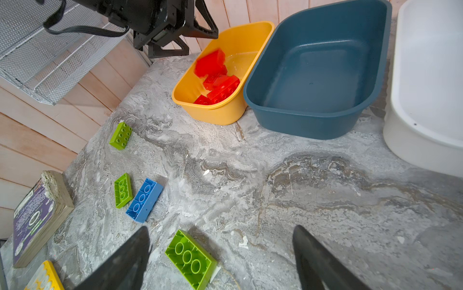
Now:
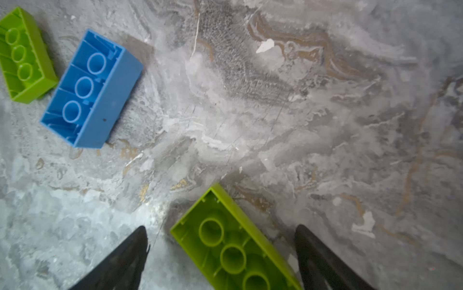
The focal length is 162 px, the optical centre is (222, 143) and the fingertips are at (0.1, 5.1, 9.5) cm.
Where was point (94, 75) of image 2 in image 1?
[146, 193]
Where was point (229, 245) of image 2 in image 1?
[186, 251]
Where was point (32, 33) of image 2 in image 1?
[128, 180]
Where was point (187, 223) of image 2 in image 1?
[171, 247]
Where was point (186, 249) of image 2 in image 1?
[170, 258]
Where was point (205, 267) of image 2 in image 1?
[177, 264]
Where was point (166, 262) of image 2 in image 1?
[162, 278]
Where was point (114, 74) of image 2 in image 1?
[152, 191]
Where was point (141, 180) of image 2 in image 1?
[156, 236]
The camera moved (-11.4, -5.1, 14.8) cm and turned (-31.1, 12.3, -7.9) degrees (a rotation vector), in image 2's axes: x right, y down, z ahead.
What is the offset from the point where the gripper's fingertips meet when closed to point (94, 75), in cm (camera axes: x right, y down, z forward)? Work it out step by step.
Same point in image 1: (146, 193)
Lens distortion: small, but non-square pixels can throw off triangulation
Depth ≈ 10.5 cm
Right of the camera ≈ -8.3 cm
Down from the camera ≈ -4.1 cm
Offset = (right, down, depth) - fingertips = (-8.3, -4.1, 10.5) - (0.1, 5.1, 9.5) = (-8.4, -9.2, 1.0) cm
Between the fingers? no
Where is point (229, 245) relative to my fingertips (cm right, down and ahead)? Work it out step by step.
Same point in image 1: (186, 251)
Lens distortion: small, but non-square pixels can throw off triangulation
Depth ≈ 8.3 cm
Right of the camera ≈ 0.4 cm
Down from the camera ≈ 4.9 cm
Offset = (right, down, depth) - fingertips = (0.4, 4.9, 8.3) - (0.1, 5.1, 9.5) = (0.3, -0.2, -1.2) cm
Between the fingers? yes
